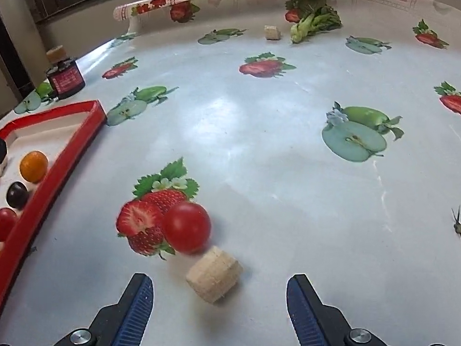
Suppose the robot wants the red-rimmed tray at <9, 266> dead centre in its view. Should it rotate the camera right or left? left
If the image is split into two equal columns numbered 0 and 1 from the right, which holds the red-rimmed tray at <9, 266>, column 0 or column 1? column 1
